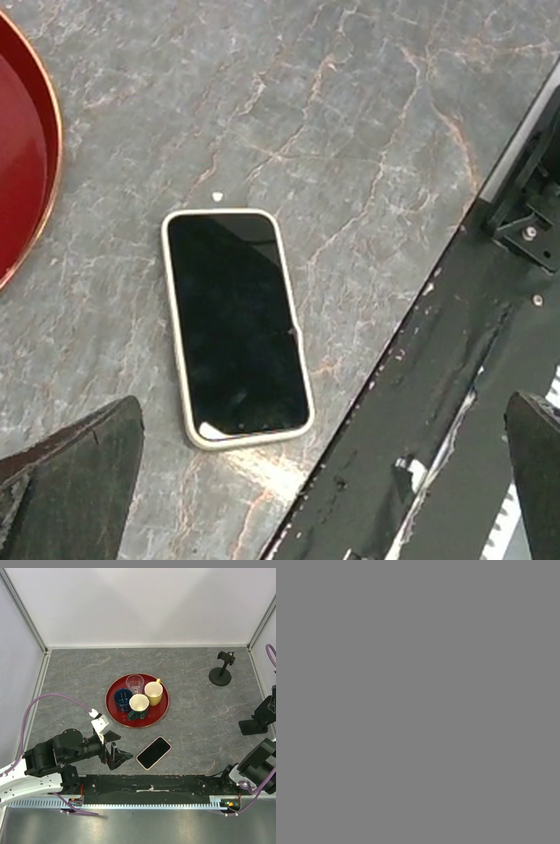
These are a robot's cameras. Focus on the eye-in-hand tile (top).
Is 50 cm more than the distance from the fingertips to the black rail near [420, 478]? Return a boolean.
True
